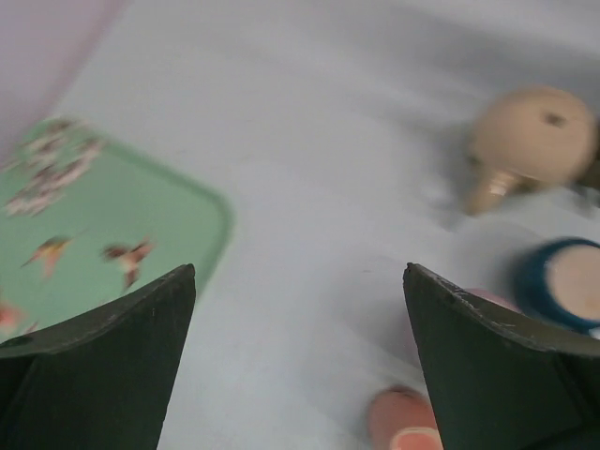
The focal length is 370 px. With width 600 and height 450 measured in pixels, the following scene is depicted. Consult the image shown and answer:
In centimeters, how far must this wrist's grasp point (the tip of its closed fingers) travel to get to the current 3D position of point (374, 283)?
25.0

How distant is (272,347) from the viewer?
38.2 cm

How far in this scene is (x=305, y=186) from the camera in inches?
16.32

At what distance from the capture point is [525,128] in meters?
0.313

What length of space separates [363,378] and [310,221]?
0.559 feet

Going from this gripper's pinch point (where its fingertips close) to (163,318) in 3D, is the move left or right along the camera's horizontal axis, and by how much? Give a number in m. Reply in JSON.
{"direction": "left", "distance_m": 0.042}

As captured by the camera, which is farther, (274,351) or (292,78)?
(292,78)

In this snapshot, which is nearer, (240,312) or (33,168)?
(240,312)

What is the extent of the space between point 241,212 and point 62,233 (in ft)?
0.717

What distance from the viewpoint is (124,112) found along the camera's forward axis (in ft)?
1.514

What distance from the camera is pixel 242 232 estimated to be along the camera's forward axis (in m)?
0.411

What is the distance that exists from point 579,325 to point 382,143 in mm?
252

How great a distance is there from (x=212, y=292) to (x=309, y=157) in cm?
18.7

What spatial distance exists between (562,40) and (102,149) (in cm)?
55.9

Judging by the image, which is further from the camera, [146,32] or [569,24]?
[146,32]

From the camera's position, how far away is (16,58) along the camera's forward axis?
1.379 ft

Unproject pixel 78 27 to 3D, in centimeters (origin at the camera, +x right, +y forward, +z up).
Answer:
(-28.9, 46.5, 25.7)

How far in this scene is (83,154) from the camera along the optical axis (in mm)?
452

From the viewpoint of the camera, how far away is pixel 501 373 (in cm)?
7.6

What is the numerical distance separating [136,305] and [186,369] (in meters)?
0.325

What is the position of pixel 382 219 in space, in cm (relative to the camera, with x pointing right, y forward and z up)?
(8.6, 39.7, 0.9)

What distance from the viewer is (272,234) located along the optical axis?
0.407 m

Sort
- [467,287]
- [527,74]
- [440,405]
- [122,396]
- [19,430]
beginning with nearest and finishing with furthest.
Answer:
[19,430] → [122,396] → [440,405] → [467,287] → [527,74]

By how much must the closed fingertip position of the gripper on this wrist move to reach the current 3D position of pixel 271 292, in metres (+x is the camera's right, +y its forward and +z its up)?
(-0.032, 0.245, -0.051)

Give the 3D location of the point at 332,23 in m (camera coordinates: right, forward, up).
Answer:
(0.036, 0.454, 0.254)

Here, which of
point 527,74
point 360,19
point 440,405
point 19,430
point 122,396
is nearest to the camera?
point 19,430

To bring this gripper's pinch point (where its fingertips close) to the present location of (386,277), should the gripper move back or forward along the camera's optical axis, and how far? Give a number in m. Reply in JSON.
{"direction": "forward", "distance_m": 0.234}
